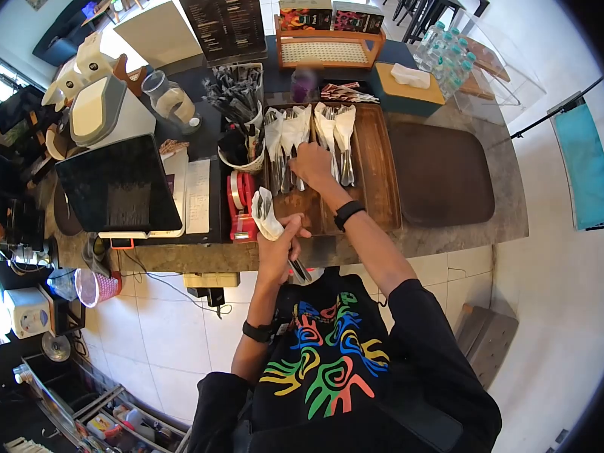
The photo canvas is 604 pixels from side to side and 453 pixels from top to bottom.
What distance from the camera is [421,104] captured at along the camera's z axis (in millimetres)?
578

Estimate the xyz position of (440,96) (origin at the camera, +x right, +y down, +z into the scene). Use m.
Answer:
(0.431, -0.388, 0.530)

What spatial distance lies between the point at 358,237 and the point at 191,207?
1.167ft

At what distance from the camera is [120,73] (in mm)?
443

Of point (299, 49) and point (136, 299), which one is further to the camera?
point (136, 299)

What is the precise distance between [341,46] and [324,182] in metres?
0.568

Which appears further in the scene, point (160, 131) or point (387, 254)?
point (160, 131)

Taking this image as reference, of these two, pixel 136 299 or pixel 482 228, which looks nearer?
pixel 482 228

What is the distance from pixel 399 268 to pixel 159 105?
552 millimetres

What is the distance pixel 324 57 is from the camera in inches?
23.96

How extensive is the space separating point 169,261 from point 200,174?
26.8 centimetres

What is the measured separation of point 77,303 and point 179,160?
7.634ft

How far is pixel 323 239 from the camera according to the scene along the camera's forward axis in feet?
1.894

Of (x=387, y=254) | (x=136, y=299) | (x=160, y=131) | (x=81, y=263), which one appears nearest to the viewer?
(x=387, y=254)

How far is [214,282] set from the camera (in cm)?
58.1

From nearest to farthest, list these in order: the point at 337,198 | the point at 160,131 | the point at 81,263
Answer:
the point at 337,198, the point at 160,131, the point at 81,263

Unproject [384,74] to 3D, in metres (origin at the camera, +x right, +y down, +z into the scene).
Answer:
(0.240, -0.422, 0.516)

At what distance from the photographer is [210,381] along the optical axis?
0.337 metres

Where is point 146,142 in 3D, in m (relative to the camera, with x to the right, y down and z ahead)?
(-0.194, -0.108, 0.231)

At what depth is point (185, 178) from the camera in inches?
18.36

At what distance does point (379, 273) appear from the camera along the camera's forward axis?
0.358 m

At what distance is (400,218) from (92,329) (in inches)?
107.21

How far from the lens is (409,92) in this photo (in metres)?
0.522
